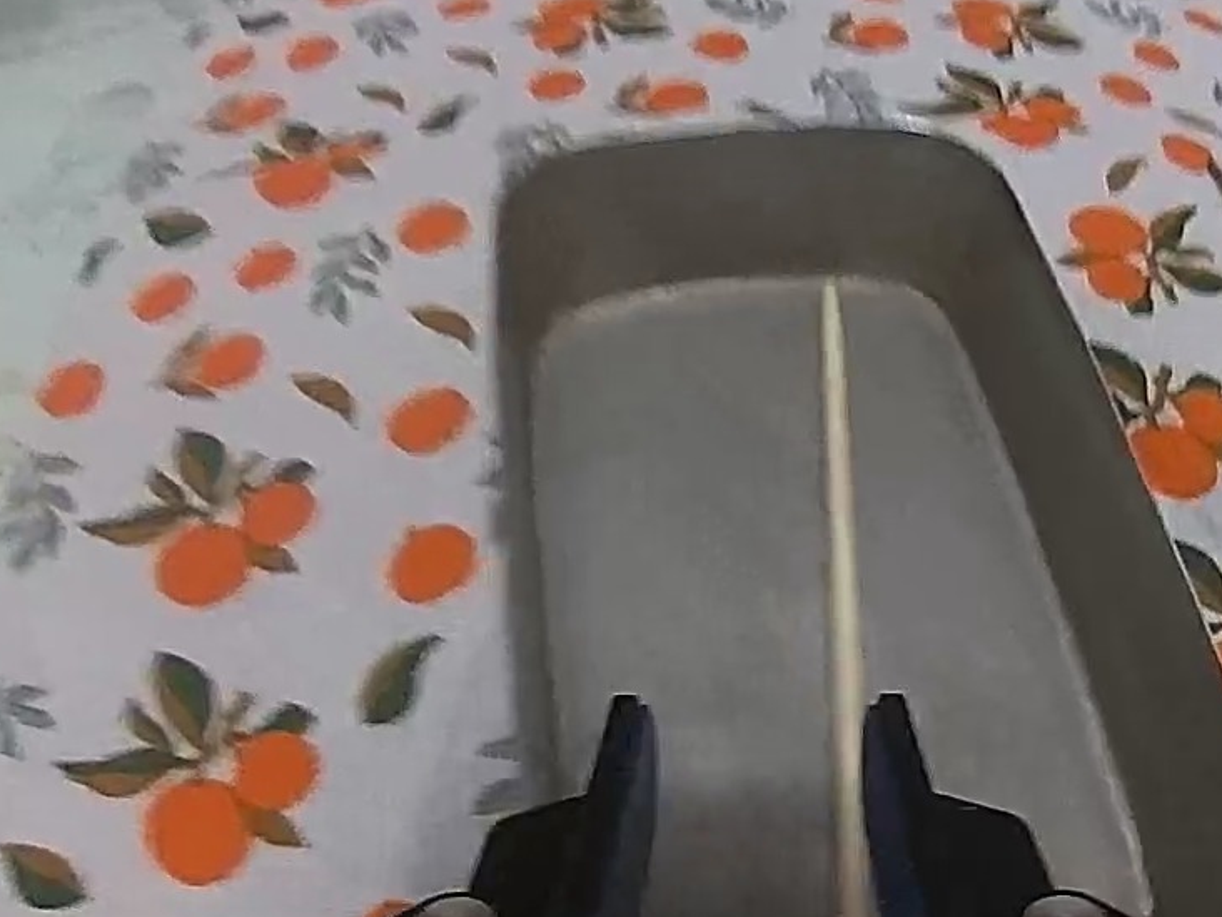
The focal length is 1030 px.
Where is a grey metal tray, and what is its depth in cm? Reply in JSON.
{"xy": [665, 446], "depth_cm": 25.0}
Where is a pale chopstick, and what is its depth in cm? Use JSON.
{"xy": [832, 319], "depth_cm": 27.6}
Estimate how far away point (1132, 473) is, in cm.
19.8
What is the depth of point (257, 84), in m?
0.34
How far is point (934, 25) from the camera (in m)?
0.38
